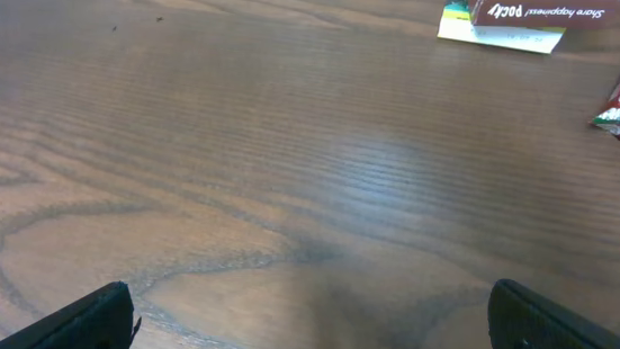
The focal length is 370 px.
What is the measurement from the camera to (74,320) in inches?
2.84

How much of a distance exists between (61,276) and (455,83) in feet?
0.875

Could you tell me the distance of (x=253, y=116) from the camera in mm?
243

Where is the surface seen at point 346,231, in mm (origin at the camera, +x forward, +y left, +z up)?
(199, -20, -31)

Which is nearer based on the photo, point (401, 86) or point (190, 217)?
point (190, 217)

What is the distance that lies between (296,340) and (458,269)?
0.088 m

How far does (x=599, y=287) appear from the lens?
17.8 cm

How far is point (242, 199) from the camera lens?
0.211 metres

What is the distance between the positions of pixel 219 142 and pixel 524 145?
18.8cm

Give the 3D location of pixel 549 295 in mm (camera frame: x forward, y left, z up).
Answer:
(177, -116, -59)

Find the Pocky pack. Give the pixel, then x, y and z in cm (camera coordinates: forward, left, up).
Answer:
(533, 11), at (24.0, -14.7, 10.7)

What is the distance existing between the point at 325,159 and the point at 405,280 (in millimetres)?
84

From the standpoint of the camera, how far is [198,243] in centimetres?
19.8

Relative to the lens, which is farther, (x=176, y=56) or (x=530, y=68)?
(x=176, y=56)

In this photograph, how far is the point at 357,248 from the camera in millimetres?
193

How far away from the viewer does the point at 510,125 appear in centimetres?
23.1

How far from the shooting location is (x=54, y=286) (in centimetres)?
18.9

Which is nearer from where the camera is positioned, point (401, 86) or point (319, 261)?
point (319, 261)
